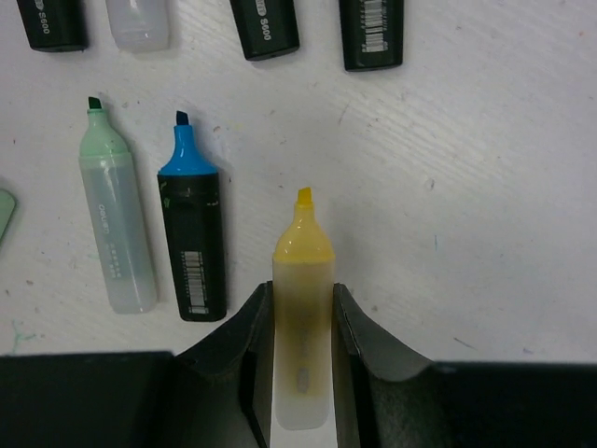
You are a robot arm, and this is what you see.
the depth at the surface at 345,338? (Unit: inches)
3.6
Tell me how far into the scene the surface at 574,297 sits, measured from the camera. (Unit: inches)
6.9
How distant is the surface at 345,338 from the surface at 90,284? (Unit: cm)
16.0
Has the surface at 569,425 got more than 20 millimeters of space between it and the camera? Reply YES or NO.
YES
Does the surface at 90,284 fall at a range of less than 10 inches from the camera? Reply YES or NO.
YES
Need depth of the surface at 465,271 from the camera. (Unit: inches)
6.9
